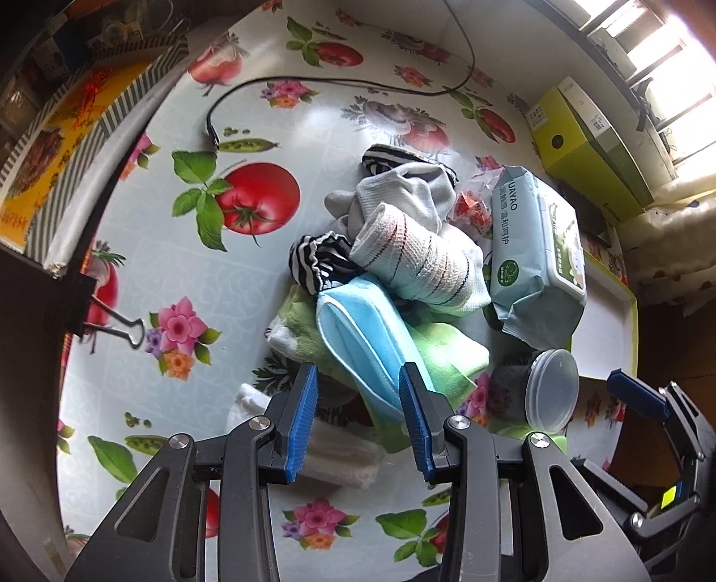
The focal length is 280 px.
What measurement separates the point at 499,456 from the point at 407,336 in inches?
3.44

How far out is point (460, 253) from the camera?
6.33 inches

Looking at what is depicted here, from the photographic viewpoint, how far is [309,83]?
229 mm

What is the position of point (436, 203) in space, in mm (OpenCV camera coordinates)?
(58, -71, 185)

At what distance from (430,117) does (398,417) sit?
1.021 ft

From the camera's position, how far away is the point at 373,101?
245 mm

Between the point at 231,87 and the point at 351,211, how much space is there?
204mm

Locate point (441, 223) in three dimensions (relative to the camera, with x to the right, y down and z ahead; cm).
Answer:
(6.2, -5.6, 18.9)

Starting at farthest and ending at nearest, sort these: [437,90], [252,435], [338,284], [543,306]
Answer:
1. [437,90]
2. [543,306]
3. [338,284]
4. [252,435]

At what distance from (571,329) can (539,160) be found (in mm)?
285

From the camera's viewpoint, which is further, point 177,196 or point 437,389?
point 177,196

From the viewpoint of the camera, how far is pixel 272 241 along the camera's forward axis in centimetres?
19.2

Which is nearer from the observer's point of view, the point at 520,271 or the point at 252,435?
the point at 252,435

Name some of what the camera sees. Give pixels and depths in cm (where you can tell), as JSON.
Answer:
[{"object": "binder clip", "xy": [112, 326]}, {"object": "light blue face mask", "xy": [362, 340], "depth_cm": 12.2}, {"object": "white towel", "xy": [322, 452], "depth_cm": 15.2}, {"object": "grey sock", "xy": [398, 192], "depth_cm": 16.6}, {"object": "green cloth", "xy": [447, 358], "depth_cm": 15.8}, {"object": "black-and-white striped sock", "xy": [322, 264], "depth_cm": 15.1}]

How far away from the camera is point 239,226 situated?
0.187m

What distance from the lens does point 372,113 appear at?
0.240 meters

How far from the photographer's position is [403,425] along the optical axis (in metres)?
0.149

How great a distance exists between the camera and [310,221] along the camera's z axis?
20.2 cm
